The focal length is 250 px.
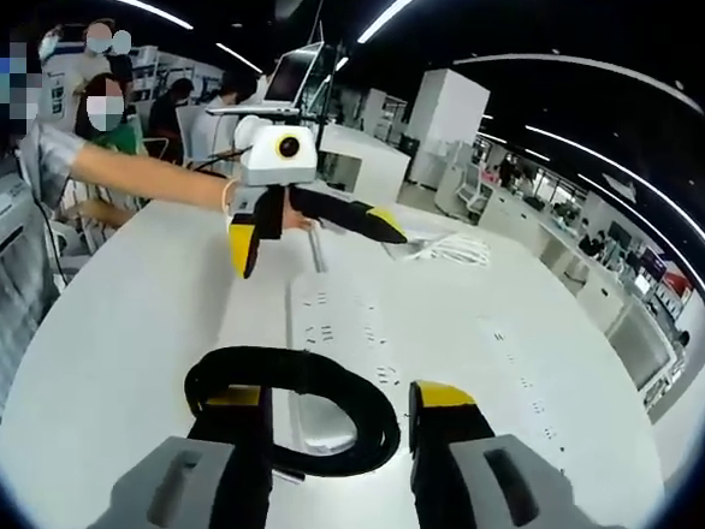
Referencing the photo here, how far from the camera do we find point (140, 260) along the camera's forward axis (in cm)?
25.0

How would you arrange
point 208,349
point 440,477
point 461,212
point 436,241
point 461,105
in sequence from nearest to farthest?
point 440,477, point 208,349, point 436,241, point 461,212, point 461,105

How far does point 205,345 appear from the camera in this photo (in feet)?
0.648

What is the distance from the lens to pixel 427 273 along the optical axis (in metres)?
0.415

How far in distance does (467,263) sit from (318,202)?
1.237 feet

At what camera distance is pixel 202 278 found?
0.869ft

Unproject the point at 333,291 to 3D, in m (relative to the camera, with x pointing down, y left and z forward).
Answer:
(0.029, 0.020, 0.269)

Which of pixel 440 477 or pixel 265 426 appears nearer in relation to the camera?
pixel 440 477

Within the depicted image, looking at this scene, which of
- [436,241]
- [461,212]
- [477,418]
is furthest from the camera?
[461,212]

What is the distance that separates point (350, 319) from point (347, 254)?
170 mm

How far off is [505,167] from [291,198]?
15.148 feet

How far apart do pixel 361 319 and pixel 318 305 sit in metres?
0.044

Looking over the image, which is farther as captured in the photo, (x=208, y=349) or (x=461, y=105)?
(x=461, y=105)

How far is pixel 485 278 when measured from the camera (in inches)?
18.45

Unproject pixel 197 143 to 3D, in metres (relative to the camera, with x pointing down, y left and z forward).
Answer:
(-0.732, 0.906, 1.187)

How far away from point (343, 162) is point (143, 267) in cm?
204.0

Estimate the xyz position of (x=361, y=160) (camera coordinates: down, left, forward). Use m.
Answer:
(-0.839, -0.077, 1.936)

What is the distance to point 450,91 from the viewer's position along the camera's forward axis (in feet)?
11.492

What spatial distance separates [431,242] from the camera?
1.454 feet

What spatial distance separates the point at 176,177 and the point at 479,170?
3344mm

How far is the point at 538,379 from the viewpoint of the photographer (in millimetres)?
265

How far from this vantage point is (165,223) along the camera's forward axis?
0.332 meters

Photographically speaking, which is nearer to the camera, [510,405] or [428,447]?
[428,447]
